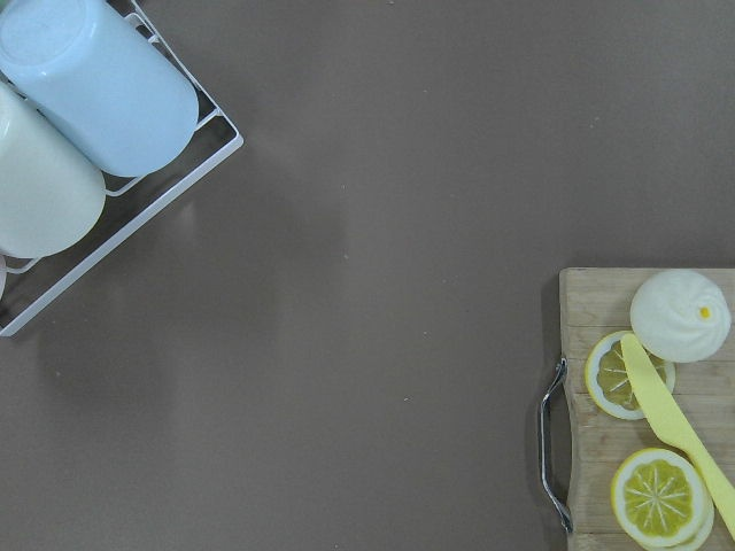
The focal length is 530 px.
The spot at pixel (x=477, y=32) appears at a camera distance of 40.4 cm.
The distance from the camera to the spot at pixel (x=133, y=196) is 39.3 cm.
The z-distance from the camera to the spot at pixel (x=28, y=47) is 23.8 cm.
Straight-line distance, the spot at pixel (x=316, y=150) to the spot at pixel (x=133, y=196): 13.8 cm.
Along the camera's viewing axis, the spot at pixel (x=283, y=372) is 37.7 cm out.
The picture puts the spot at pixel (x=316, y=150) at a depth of 39.6 cm.
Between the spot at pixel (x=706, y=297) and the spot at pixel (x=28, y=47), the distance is 38.6 cm.
